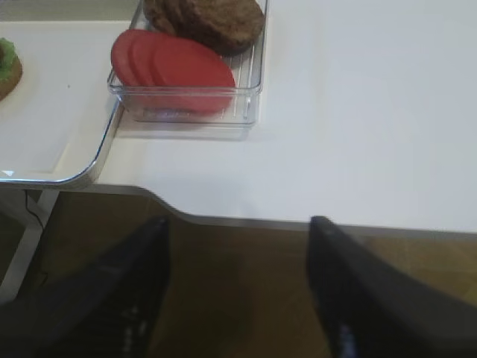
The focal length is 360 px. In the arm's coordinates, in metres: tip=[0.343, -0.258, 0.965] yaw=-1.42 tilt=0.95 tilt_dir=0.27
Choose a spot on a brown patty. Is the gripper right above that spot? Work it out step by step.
Brown patty: pixel (227, 26)
Where the gripper would land: (273, 321)
Error right in the picture ≈ -0.030 m
Error up in the picture ≈ 0.272 m
Picture right, in the arm's axes = (cos(yaw), sin(yaw)) = (cos(-1.42), sin(-1.42)) = (0.150, -0.989)
Picture up, in the arm's axes = (-sin(yaw), cos(yaw)) = (0.989, 0.150)
Move = error right * picture right + error up * picture up = -0.030 * (0.150, -0.989) + 0.272 * (0.989, 0.150) = (0.265, 0.070) m
Target = tip + move = (0.343, -0.258) + (0.265, 0.070) = (0.608, -0.188) m
Distance to move = sqrt(0.265^2 + 0.070^2) = 0.274 m
Lined up (within 0.02 m)? 0.274 >= 0.02, so no
